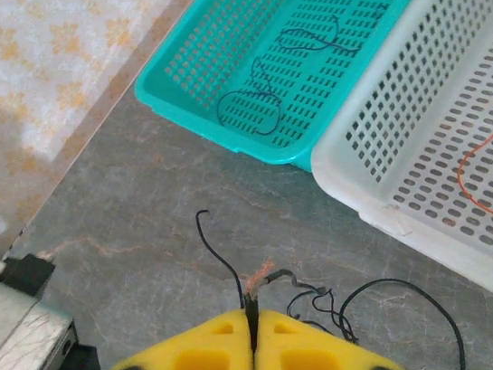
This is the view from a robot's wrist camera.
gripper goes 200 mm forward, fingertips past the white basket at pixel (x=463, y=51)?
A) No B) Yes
A
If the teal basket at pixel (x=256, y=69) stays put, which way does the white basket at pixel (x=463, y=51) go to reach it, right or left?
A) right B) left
B
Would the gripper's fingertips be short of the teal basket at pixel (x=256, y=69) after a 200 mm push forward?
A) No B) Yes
B
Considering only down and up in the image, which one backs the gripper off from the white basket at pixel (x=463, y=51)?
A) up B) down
B
